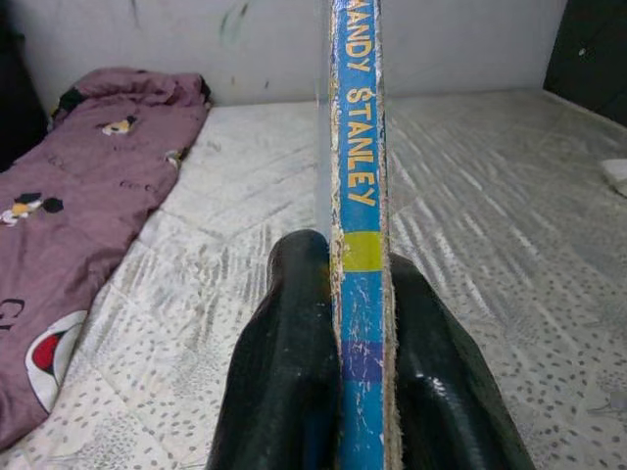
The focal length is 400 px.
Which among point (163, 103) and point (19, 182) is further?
point (163, 103)

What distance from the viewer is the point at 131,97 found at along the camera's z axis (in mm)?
1304

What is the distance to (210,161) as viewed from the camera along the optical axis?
3.378ft

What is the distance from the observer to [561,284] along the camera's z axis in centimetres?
61.5

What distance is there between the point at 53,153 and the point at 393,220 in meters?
0.893

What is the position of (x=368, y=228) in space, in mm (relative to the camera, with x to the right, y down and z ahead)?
(9, -1, 68)

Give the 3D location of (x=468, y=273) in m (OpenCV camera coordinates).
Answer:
(0.247, 0.066, 0.640)

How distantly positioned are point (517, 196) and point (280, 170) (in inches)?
21.06

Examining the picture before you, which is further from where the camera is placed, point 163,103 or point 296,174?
point 163,103

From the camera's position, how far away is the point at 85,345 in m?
0.547

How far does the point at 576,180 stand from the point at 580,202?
0.102m

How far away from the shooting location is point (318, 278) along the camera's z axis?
0.241 ft

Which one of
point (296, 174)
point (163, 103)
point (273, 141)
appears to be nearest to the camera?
point (296, 174)

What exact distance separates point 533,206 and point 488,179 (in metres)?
0.128

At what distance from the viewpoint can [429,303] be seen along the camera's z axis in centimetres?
7.1

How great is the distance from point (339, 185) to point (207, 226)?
2.434ft

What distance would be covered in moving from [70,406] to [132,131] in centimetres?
87.1

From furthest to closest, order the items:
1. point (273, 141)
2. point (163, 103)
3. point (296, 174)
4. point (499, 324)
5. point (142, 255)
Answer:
point (163, 103) > point (273, 141) > point (296, 174) > point (142, 255) > point (499, 324)

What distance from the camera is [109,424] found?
0.448 m

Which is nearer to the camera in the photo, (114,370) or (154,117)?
(114,370)

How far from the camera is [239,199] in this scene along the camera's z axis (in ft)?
2.832

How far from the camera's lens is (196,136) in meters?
1.162

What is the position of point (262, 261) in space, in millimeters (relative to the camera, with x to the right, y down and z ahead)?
(-92, 50, 683)
